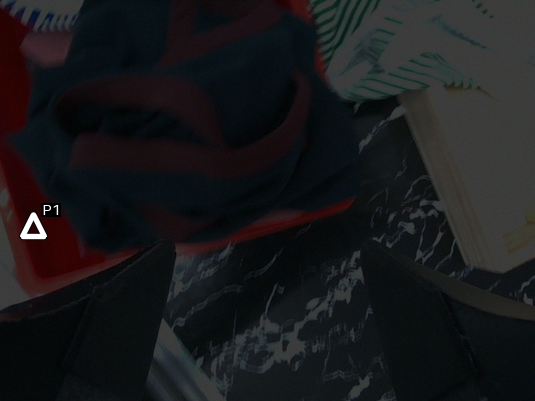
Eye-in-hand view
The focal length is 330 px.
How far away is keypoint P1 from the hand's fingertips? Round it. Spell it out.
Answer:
Twenty-three centimetres.
